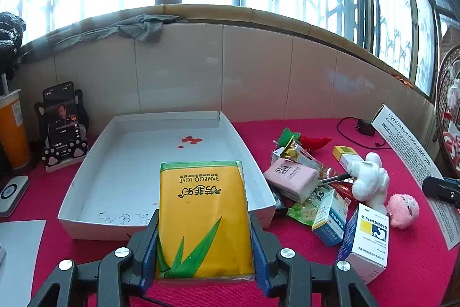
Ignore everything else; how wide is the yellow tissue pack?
1.8 inches, roughly.
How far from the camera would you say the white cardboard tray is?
Around 12.8 inches.
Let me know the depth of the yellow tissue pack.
3.9 inches from the camera.
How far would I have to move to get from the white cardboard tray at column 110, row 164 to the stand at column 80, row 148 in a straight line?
Around 3.0 inches, point to point.
